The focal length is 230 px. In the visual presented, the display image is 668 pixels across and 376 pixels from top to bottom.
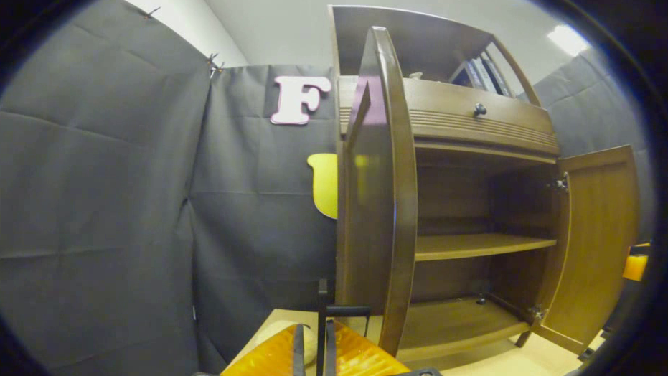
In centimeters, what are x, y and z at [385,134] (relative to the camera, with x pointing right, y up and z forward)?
(3.5, 4.1, 14.7)

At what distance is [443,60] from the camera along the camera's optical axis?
763 mm

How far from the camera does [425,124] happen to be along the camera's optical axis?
0.400 meters

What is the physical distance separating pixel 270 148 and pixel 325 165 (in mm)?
258

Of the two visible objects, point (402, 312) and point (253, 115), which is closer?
point (402, 312)

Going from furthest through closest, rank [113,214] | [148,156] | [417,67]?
[417,67], [148,156], [113,214]

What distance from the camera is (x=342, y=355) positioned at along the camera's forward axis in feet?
0.261

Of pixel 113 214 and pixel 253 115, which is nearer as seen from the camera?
pixel 113 214

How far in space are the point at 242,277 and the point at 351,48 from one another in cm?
117.5

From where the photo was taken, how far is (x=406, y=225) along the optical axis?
125mm

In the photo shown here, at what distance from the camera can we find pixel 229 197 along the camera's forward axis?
2.830 ft

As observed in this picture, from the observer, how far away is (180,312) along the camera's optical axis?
57.3 cm

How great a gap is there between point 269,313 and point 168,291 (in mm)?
456

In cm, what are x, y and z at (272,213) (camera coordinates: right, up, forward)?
(-25.3, -11.7, 91.3)

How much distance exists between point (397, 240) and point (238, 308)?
3.161 ft

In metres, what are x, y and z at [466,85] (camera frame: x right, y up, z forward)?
(0.480, 0.423, 0.647)

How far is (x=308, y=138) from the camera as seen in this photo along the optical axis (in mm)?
1019

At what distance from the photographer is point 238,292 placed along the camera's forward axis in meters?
0.806

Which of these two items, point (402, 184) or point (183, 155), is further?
point (183, 155)

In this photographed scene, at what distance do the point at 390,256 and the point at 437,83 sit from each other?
1.536ft

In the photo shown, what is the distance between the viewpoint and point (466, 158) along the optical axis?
1.648 ft

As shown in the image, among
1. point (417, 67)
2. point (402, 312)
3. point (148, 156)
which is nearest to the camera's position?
point (402, 312)

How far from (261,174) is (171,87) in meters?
0.598
